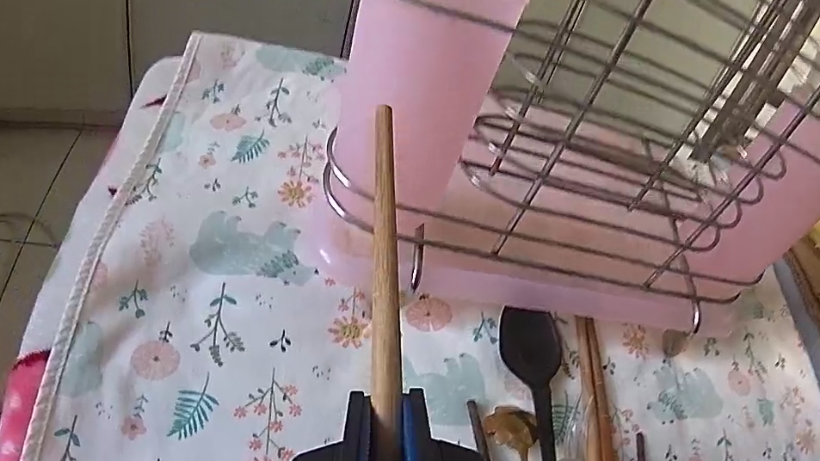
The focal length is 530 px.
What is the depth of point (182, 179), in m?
0.288
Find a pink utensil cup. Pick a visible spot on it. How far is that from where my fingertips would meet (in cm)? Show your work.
Where the fingertips would meet: at (387, 413), depth ≈ 13.1 cm
Pink utensil cup: at (427, 70), depth ≈ 17.8 cm
Ahead = object depth - fingertip depth = 17.8 - 13.1 = 4.7 cm
Right of the fingertips ≈ 1.4 cm
Down from the fingertips ≈ -10.7 cm
Total distance = sqrt(ahead^2 + right^2 + down^2) = sqrt(4.7^2 + 1.4^2 + (-10.7)^2) = 11.8 cm
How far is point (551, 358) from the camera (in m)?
0.260
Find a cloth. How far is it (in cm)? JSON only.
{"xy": [187, 311], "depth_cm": 24.4}
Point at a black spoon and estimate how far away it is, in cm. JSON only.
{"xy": [532, 353], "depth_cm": 26.0}
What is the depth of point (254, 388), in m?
0.226
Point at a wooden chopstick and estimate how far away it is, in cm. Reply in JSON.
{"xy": [383, 293], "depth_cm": 13.6}
